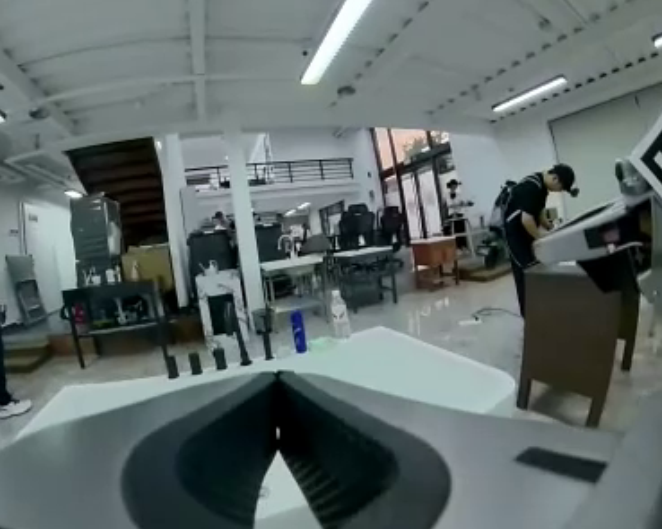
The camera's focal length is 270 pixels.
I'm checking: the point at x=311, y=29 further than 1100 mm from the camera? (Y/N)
Y
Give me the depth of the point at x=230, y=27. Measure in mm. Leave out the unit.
1261
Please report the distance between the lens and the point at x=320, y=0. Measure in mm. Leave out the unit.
1213
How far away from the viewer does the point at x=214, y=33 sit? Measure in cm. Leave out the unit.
126.8
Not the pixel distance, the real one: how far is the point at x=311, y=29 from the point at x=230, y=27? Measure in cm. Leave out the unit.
55.0
